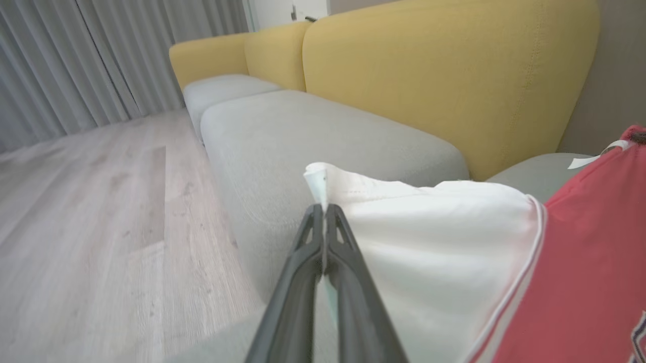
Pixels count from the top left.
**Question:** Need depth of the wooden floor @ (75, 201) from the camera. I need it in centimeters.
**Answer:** 124.8 centimeters

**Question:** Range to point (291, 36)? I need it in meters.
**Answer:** 1.352 meters

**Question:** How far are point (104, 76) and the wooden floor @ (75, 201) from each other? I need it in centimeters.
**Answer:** 195.7 centimeters

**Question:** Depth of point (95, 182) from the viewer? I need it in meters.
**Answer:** 1.417 meters

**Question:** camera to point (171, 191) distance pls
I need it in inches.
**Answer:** 48.5 inches

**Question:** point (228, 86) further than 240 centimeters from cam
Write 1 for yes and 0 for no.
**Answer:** 0

